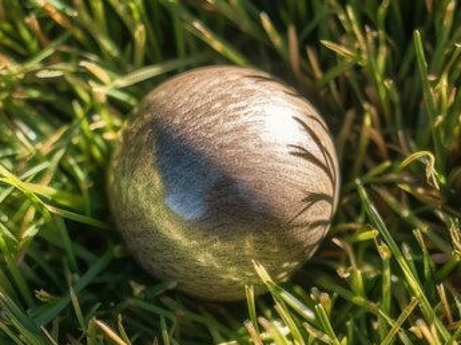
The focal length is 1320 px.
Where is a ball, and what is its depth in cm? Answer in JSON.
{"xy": [223, 181], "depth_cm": 28.0}
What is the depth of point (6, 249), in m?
0.297
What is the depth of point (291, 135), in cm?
28.6
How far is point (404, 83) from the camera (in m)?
0.311
